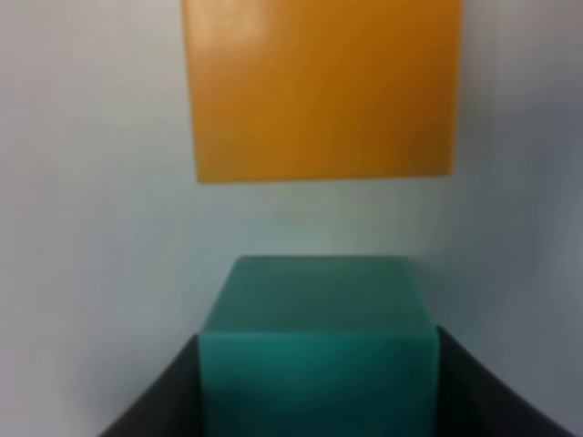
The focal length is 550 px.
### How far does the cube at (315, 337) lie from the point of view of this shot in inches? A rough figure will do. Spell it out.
four inches

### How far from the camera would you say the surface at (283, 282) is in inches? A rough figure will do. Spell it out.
five inches

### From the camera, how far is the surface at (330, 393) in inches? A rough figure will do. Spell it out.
four inches

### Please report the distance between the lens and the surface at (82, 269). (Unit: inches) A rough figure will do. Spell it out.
five inches

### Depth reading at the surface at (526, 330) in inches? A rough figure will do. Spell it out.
five inches

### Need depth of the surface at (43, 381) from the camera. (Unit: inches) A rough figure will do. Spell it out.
five inches

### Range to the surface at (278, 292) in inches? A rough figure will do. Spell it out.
four inches

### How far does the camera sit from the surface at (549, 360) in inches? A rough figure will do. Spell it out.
four inches

